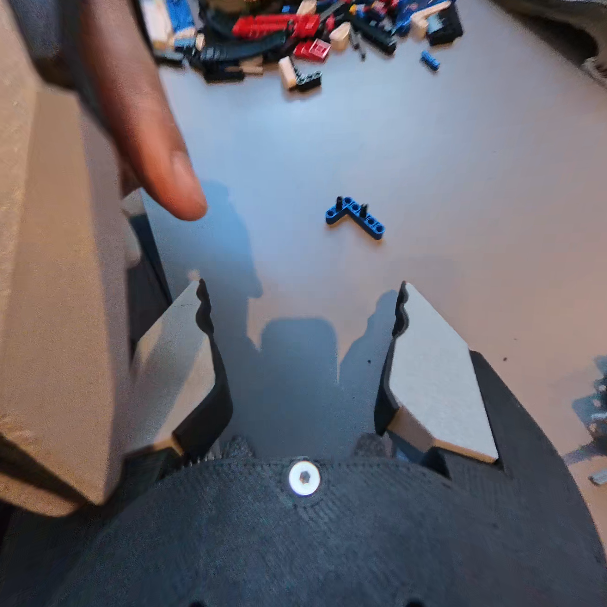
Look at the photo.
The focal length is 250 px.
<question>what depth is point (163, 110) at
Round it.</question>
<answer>8 centimetres</answer>
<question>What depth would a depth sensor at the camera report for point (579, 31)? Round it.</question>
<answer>22 centimetres</answer>
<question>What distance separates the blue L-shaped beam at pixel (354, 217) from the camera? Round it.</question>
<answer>18 centimetres</answer>
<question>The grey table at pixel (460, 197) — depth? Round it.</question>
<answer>18 centimetres</answer>
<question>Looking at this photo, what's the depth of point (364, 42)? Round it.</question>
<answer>25 centimetres</answer>
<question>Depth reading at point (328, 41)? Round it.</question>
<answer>26 centimetres</answer>
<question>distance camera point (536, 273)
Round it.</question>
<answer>16 centimetres</answer>
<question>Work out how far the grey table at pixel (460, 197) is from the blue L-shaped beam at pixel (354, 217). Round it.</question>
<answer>8 centimetres</answer>
